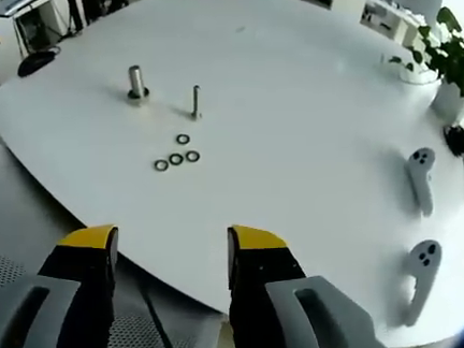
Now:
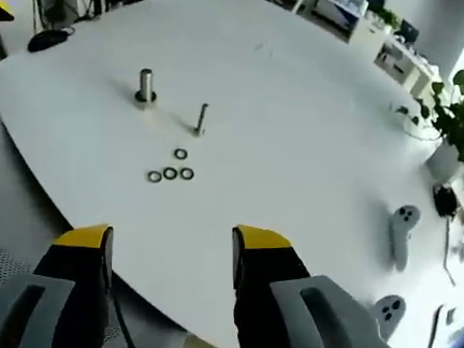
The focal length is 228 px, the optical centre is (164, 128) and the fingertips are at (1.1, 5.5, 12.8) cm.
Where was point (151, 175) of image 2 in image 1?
[157, 164]
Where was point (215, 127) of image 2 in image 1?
[212, 110]
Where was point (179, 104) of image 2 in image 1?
[173, 94]
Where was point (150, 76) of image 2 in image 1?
[139, 72]
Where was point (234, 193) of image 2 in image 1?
[242, 167]
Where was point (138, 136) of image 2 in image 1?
[137, 131]
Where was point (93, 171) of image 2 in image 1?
[99, 171]
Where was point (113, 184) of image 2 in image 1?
[120, 180]
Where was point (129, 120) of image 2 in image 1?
[125, 119]
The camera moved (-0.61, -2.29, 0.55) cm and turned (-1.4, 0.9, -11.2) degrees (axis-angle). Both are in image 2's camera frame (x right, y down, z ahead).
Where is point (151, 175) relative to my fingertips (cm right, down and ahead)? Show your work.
In image 1: (157, 164)
Lens distortion: small
Without the rotation = (157, 164) rotated by (1.4, -0.9, 11.2) degrees = (147, 156)
Disparity in y = 156 - 175 = -19 px
Pixels from centre = 156 - 128 = 28 px
Depth = (focal length * move down - pixels from centre * move ahead) / disparity = (228 * (-2.29) - 28 * 0.55) / (-19) = (-522.12 - 15.4) / (-19) = -537.52 / (-19) = 28.3 cm
Right of the camera ≈ -1.6 cm
Down from the camera ≈ 6.0 cm
Offset = (right, down, depth) - fingertips = (-1.6, 6.0, 28.3) - (1.1, 5.5, 12.8) = (-2.7, 0.5, 15.5) cm
If I closed now, would that point be between the fingertips? no
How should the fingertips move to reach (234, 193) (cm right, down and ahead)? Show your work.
In image 1: (242, 167)
Lens distortion: too large to triangulate
Depth by eye ≈ 27.7 cm
Right of the camera ≈ 9.1 cm
Down from the camera ≈ 8.5 cm
Offset = (right, down, depth) - fingertips = (9.1, 8.5, 27.7) - (1.1, 5.5, 12.8) = (8.0, 3.0, 14.9) cm
If I closed now, would that point be between the fingertips? no
